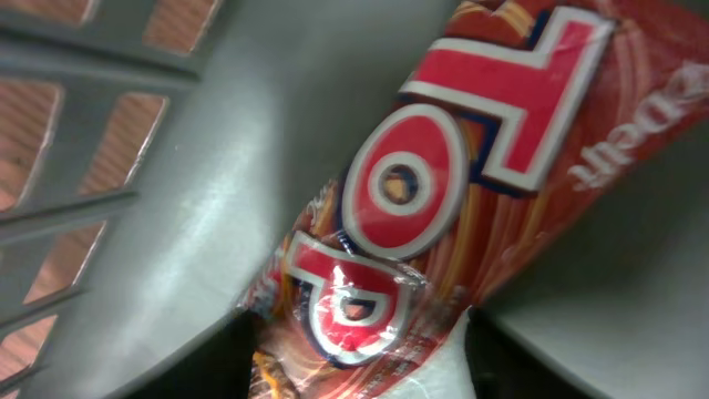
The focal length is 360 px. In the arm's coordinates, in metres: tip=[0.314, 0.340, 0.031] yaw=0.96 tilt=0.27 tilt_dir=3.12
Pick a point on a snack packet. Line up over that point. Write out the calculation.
Snack packet: pixel (555, 89)
Going straight down, the gripper lands at: (353, 327)
Offset right in the picture ≈ 0.038 m
Offset up in the picture ≈ 0.061 m
Picture right, in the arm's axes = (cos(yaw), sin(yaw)) = (cos(0.96), sin(0.96)) = (0.574, 0.819)
Picture up, in the arm's axes = (-sin(yaw), cos(yaw)) = (-0.819, 0.574)
Move = offset right * picture right + offset up * picture up = 0.038 * (0.574, 0.819) + 0.061 * (-0.819, 0.574) = (-0.028, 0.066) m
Target = tip + move = (0.314, 0.340) + (-0.028, 0.066) = (0.286, 0.406) m
Length of the move = sqrt((-0.028)^2 + 0.066^2) = 0.072 m
Already lined up (within 0.02 m)? 0.072 >= 0.02, so no
